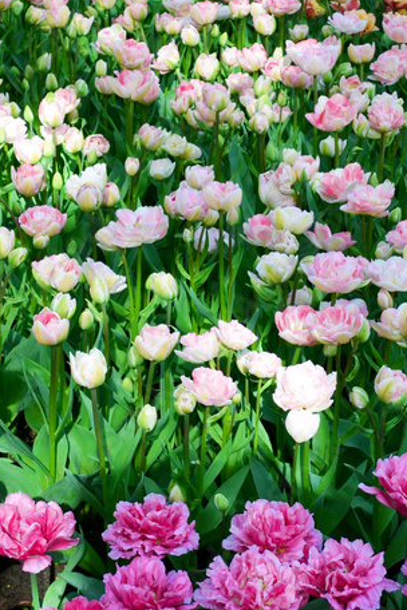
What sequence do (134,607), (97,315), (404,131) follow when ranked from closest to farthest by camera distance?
(134,607)
(97,315)
(404,131)

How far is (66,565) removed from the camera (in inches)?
76.0

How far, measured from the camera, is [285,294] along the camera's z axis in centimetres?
250

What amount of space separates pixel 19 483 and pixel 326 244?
0.82m

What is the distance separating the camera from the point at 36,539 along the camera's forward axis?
1.65 metres

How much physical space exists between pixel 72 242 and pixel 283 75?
36.7 inches

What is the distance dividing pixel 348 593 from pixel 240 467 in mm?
553

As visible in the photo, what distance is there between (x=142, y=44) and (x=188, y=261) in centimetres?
80

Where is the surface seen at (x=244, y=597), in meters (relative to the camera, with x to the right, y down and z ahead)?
(0.06, 0.42, 1.56)

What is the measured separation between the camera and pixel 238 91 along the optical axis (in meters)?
3.23

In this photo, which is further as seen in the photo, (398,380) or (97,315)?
(97,315)

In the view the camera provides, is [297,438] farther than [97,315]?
No

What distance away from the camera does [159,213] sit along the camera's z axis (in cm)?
226

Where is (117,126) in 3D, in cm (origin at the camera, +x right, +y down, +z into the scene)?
(-30, -61, 366)

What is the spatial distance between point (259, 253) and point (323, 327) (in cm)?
88

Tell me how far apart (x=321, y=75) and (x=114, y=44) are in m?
0.69

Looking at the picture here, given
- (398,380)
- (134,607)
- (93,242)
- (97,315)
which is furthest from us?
(93,242)

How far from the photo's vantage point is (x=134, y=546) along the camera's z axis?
1.67 meters

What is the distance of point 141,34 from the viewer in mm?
3939

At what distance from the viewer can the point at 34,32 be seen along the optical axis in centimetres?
398

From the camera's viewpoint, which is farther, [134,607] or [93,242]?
[93,242]

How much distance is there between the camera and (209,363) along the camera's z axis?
2413 mm

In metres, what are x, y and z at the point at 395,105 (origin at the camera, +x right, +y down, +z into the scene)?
(0.51, -0.53, 2.88)
